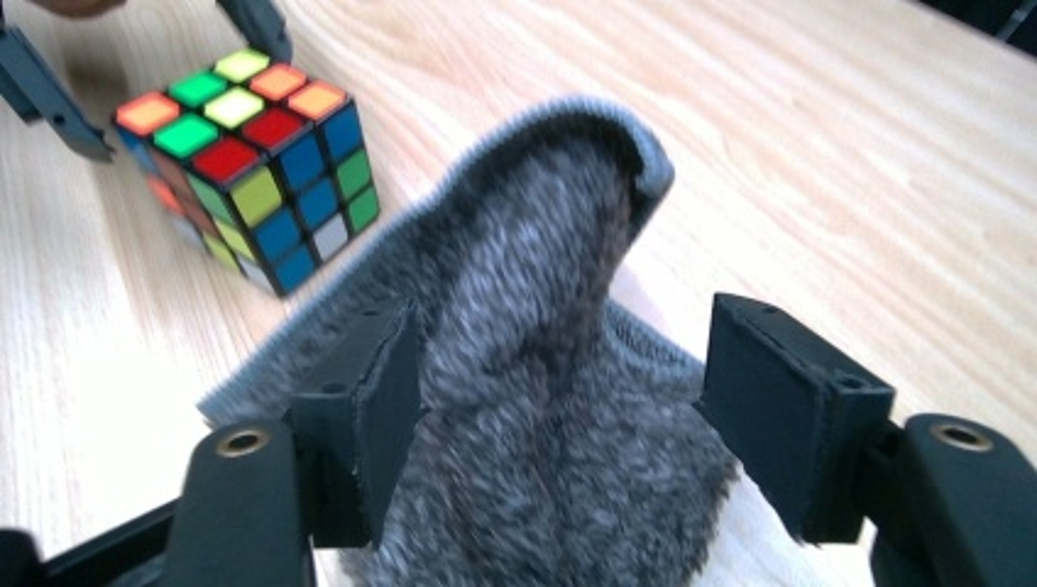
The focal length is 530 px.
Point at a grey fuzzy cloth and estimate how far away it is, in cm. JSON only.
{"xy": [566, 478], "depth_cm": 15.5}
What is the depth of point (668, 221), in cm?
23.4
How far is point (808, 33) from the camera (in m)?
0.346
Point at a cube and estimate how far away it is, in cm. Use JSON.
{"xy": [243, 140], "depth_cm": 16.4}
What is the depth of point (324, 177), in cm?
18.4
